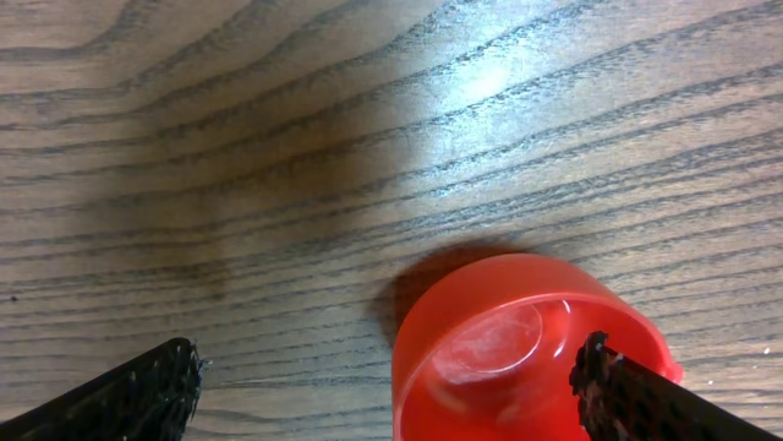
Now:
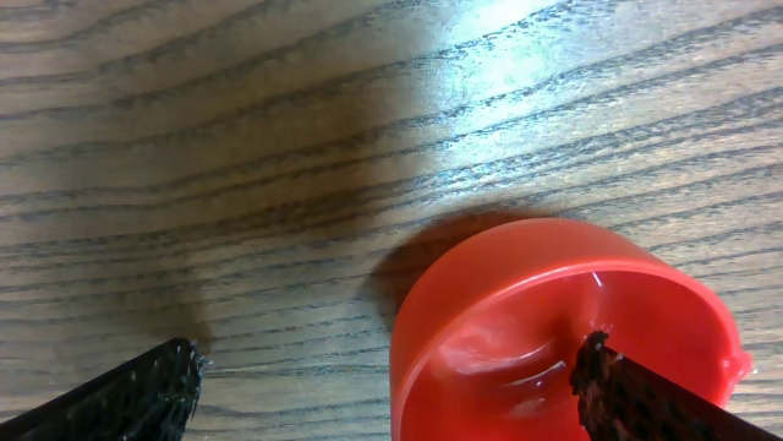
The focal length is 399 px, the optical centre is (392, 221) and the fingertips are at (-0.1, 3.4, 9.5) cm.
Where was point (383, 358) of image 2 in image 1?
[386, 370]
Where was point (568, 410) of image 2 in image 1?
[545, 416]
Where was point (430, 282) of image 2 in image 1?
[425, 307]
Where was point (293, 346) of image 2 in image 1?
[309, 360]
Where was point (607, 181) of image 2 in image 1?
[574, 221]
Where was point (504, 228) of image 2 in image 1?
[486, 262]
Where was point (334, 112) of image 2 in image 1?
[347, 167]
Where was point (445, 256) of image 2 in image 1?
[438, 285]
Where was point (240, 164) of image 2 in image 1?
[269, 209]
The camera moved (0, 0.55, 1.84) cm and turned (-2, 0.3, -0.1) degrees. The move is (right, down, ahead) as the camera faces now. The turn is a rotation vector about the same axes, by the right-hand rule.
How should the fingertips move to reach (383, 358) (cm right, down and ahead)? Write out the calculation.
Same point in image 1: (386, 370)
Lens distortion: small
Without the rotation = (386, 370) rotated by (2, -0.3, 0.1) degrees = (384, 354)
Parallax in y = 354 - 358 = -4 px, too small to triangulate
Depth ~ 10.3 cm
Right of the camera = (x - centre x) * depth / focal length = (383 - 392) * 10.3 / 399 = -0.2 cm
Down from the camera = (y - centre y) * depth / focal length = (358 - 221) * 10.3 / 399 = 3.5 cm
From the fingertips = (right, down, depth) - fingertips = (-0.2, 3.5, 10.3) - (-0.1, 3.4, 9.5) = (-0.1, 0.1, 0.8) cm
Between the fingers? maybe
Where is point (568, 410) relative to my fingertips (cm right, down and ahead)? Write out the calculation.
Same point in image 1: (545, 416)
Lens distortion: small
Without the rotation = (545, 416) rotated by (2, -0.3, 0.1) degrees = (540, 399)
Parallax in x = 540 - 568 = -28 px
Pixels from centre = 540 - 392 = 148 px
Depth = (focal length * move right - pixels from centre * move ahead) / parallax = (399 * 0 - 148 * 1.84) / (-28) = (0 - 272.32) / (-28) = -272.32 / (-28) = 9.7 cm
Right of the camera = (x - centre x) * depth / focal length = (568 - 392) * 9.7 / 399 = 4.3 cm
Down from the camera = (y - centre y) * depth / focal length = (410 - 221) * 9.7 / 399 = 4.6 cm
From the fingertips = (right, down, depth) - fingertips = (4.3, 4.6, 9.7) - (-0.1, 3.4, 9.5) = (4.4, 1.2, 0.2) cm
Between the fingers? maybe
